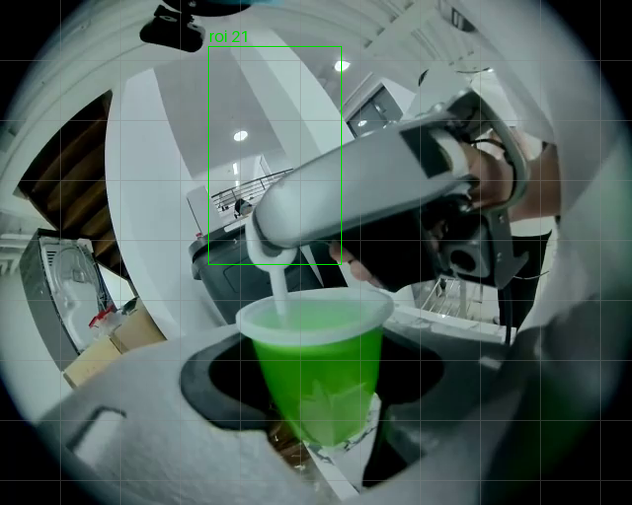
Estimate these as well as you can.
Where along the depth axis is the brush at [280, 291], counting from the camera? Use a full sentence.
The brush at [280, 291] appears at a camera distance of 6 centimetres.
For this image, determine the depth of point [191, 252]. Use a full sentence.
Relative to the camera, point [191, 252] sits at a depth of 54 centimetres.
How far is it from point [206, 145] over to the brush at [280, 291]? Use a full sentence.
In the real scene, point [206, 145] and the brush at [280, 291] are separated by 575 centimetres, point to point.
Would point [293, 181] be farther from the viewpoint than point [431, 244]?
Nope
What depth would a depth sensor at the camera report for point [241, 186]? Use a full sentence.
From the viewpoint of this photo, point [241, 186] is 466 centimetres away.
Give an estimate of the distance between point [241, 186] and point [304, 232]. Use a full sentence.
The segment joining point [241, 186] and point [304, 232] has a length of 576 centimetres.
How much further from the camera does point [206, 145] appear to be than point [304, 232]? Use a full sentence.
The depth offset of point [206, 145] relative to point [304, 232] is 332 centimetres.
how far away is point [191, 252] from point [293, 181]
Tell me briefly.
The straight-line distance between point [293, 181] and point [191, 252] is 73 centimetres.
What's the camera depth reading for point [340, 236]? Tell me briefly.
The camera depth at point [340, 236] is 10 centimetres.
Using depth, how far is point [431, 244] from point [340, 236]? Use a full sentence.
In the real scene, point [431, 244] and point [340, 236] are separated by 8 centimetres, point to point.
